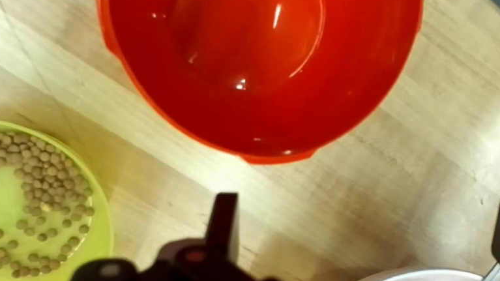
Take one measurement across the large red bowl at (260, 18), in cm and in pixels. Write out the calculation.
Physical size ≈ 13.5 cm
Opposite edges: (107, 45), (411, 45)
Size in pixels = 411 − 107 = 304 px
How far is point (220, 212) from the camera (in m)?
0.138
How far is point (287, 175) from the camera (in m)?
0.308
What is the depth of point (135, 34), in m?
0.218
